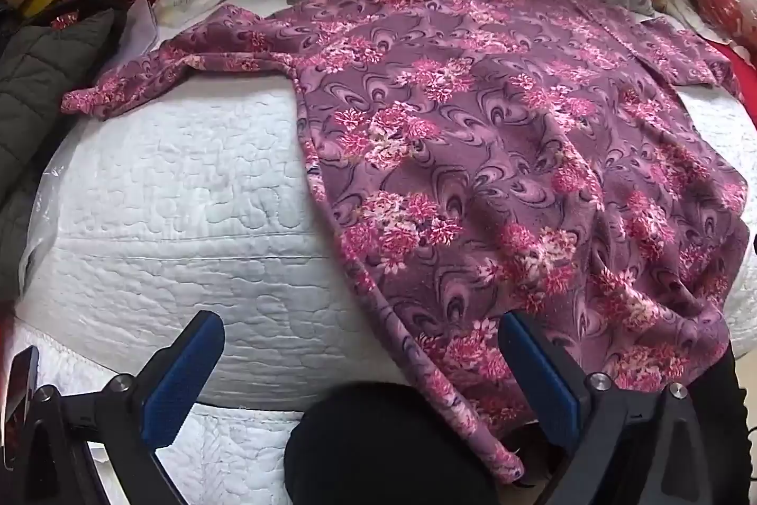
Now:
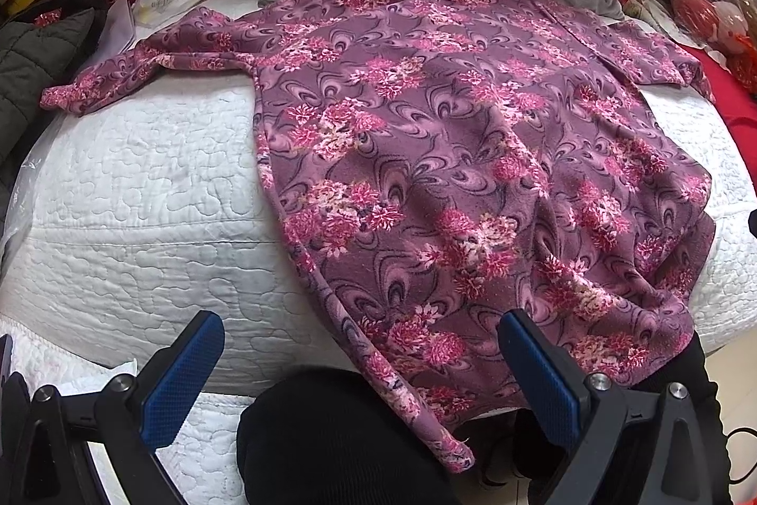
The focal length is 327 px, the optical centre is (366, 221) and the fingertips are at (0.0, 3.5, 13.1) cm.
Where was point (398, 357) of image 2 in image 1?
[453, 371]
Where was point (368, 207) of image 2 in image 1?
[427, 221]
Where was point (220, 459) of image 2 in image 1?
[267, 476]
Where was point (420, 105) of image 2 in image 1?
[472, 110]
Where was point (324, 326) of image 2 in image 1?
[381, 344]
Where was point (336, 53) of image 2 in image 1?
[380, 53]
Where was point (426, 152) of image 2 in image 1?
[484, 162]
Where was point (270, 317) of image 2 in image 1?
[322, 334]
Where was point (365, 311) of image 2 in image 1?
[424, 328]
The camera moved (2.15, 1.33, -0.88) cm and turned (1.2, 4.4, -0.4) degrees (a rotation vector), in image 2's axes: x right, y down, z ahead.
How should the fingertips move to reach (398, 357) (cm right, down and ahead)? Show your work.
Match in image 1: (453, 371)
Lens distortion: too large to triangulate
Estimated depth ≈ 19.4 cm
Right of the camera ≈ 2.0 cm
Down from the camera ≈ 8.6 cm
Offset = (right, down, depth) - fingertips = (2.0, 8.6, 19.4) - (0.0, 3.5, 13.1) = (2.0, 5.1, 6.3) cm
Between the fingers? no
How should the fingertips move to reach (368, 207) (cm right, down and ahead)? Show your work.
Match in image 1: (427, 221)
Lens distortion: small
Without the rotation = (427, 221) rotated by (-1.2, -4.4, 0.4) degrees = (401, 228)
Parallax in x = 401 - 368 = 33 px
Pixels from centre = 401 - 366 = 35 px
Depth = (focal length · move right - pixels from centre · move ahead) / parallax = (327 · 2.15 - 35 · (-0.88)) / 33 = (703.05 - (-30.8)) / 33 = 733.85 / 33 = 22.2 cm
Right of the camera = (x - centre x) · depth / focal length = (368 - 366) · 22.2 / 327 = 0.1 cm
Down from the camera = (y - centre y) · depth / focal length = (207 - 221) · 22.2 / 327 = -1.0 cm
Offset = (right, down, depth) - fingertips = (0.1, -1.0, 22.2) - (0.0, 3.5, 13.1) = (0.1, -4.5, 9.1) cm
Between the fingers? no
